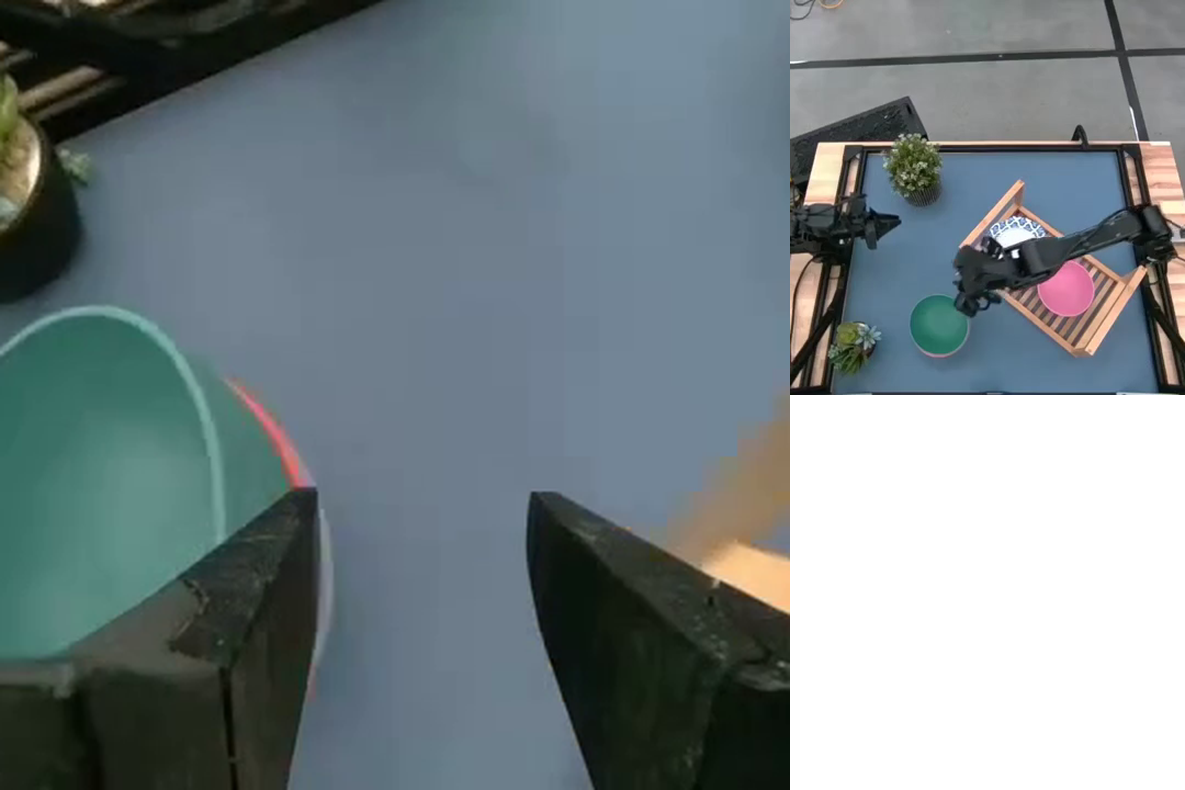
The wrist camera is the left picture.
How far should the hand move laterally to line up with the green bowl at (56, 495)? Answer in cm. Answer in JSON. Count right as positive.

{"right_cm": -12.1}

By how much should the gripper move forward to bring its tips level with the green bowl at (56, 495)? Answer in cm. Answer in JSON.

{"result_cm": 13.9}

